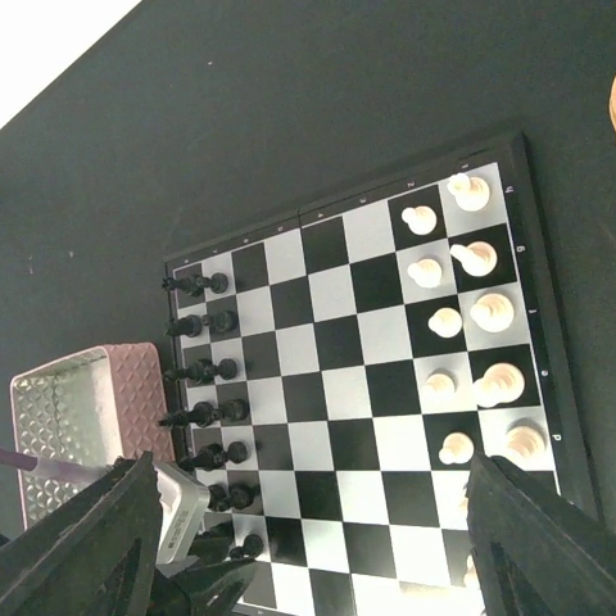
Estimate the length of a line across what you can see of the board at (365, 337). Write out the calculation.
True size ~ 23.9 cm
Edge pixels: (329, 198), (432, 592)
Size in the image = sqrt((432 - 329)**2 + (592 - 198)**2) = 407 px
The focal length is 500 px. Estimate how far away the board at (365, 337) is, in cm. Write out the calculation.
Distance = focal length * true size / size in the image = 500 * 23.9 / 407 = 29.4 cm
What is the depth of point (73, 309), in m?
0.521
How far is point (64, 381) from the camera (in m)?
0.522
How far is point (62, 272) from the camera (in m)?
0.536
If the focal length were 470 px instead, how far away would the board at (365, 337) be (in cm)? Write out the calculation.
Distance = focal length * true size / size in the image = 470 * 23.9 / 407 = 27.6 cm
